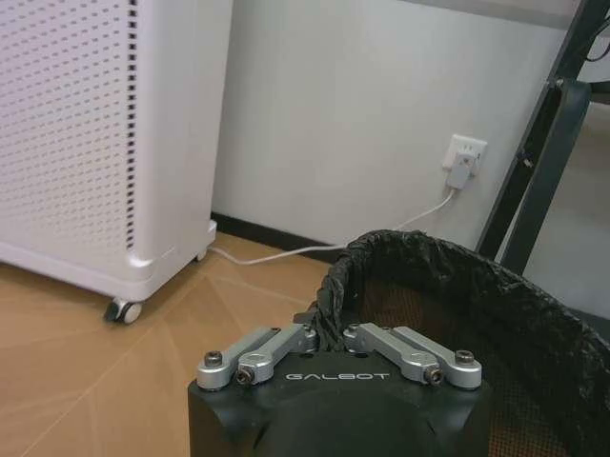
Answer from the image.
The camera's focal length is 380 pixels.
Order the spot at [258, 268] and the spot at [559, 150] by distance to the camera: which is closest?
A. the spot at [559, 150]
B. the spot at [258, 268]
A. the spot at [559, 150]

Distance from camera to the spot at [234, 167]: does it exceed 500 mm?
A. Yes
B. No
A. Yes

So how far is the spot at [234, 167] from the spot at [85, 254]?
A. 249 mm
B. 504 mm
B. 504 mm

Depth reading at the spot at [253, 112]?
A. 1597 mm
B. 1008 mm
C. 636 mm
B. 1008 mm

